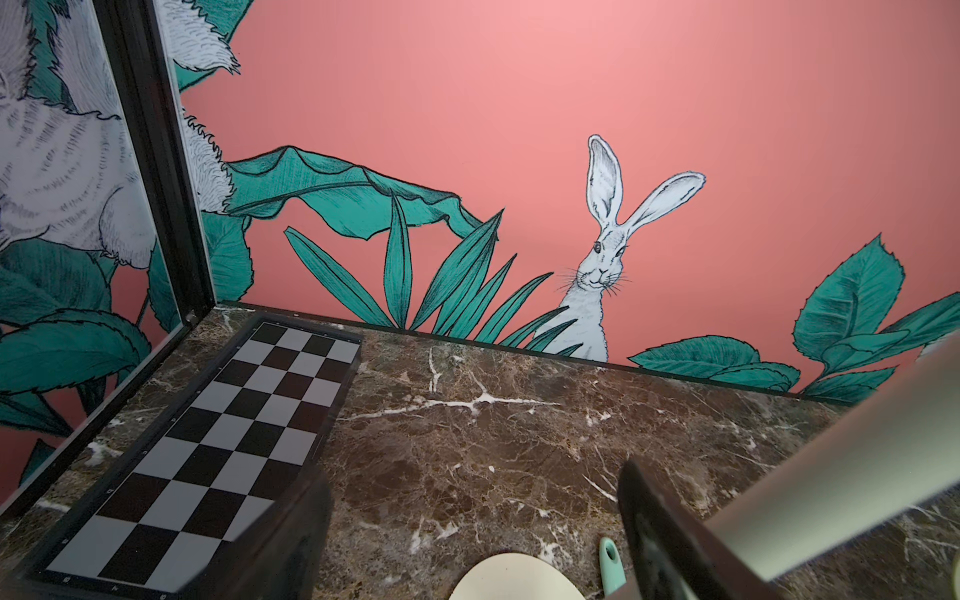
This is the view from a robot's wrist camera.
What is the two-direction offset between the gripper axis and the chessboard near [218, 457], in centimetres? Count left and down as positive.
[+20, +14]
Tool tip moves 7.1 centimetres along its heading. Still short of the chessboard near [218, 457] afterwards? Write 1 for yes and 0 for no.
1
